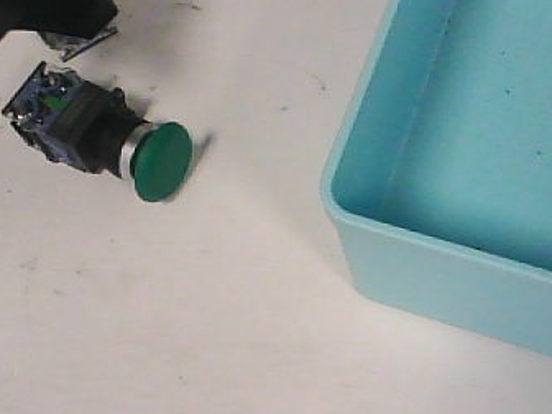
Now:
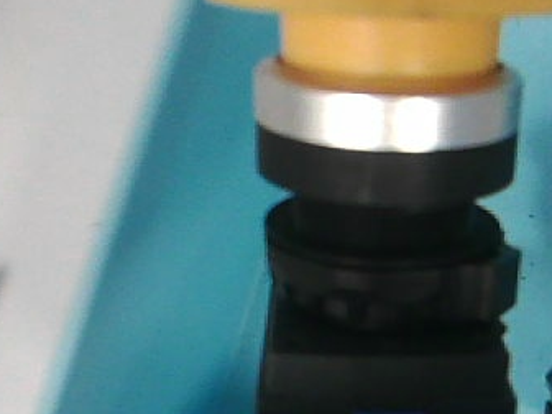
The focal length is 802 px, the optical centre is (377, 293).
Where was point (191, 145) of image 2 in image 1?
out of view
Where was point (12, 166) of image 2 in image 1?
[221, 70]
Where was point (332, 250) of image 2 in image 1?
moved
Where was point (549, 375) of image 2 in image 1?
out of view
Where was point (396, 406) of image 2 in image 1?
moved
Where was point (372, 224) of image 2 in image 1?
moved
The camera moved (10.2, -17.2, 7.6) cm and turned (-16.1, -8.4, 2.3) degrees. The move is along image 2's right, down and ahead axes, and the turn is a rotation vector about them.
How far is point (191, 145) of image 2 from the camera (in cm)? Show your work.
Match in image 1: out of view, so can't triangulate
Depth by eye ~ 20.5 cm
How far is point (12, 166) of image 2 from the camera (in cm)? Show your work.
Match in image 1: (221, 70)
Lens distortion: small
Corrected for the turn = (221, 70) rotated by (16.1, 8.4, -2.3) degrees = (314, -189)
Parallax in y = -189 - 166 = -355 px
Pixels from centre = -189 - 293 = -482 px
Depth = (focal length * move down - pixels from centre * move ahead) / parallax = (802 * (-17.2) - (-482) * 7.6) / (-355) = (-13794.4 - (-3663.2)) / (-355) = -10131.2 / (-355) = 28.5 cm
